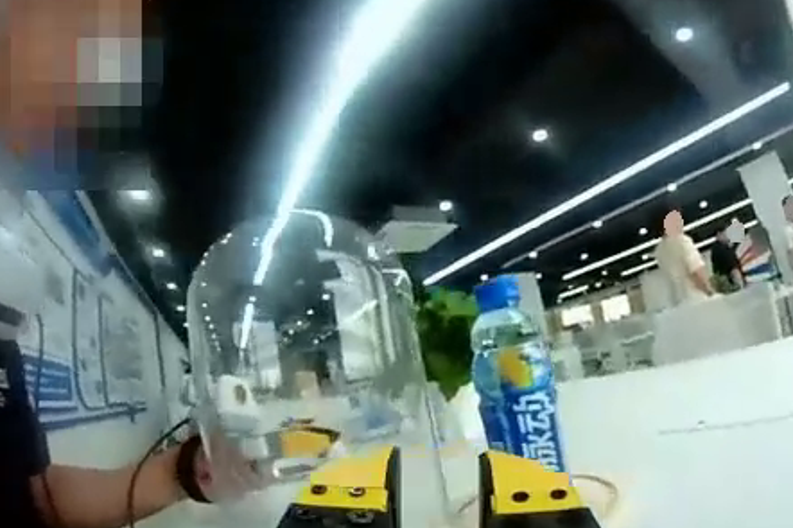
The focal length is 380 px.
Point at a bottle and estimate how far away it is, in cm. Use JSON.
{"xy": [515, 387], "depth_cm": 28.3}
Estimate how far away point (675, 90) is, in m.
2.657
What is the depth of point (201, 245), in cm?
372.8
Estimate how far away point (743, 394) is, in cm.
41.7
